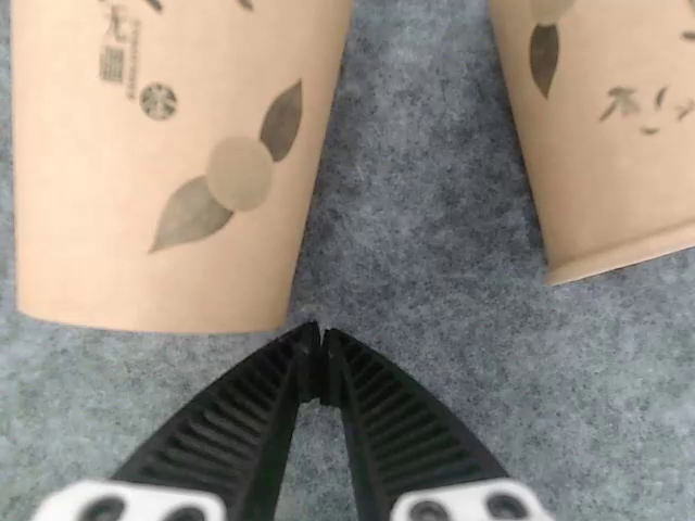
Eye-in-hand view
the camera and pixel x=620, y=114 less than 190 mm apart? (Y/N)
Y.

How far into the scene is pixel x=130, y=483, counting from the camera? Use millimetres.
76

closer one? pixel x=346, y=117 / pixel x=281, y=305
pixel x=281, y=305

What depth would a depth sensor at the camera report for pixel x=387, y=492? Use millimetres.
78

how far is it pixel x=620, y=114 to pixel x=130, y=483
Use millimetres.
105

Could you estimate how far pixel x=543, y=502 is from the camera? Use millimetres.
137

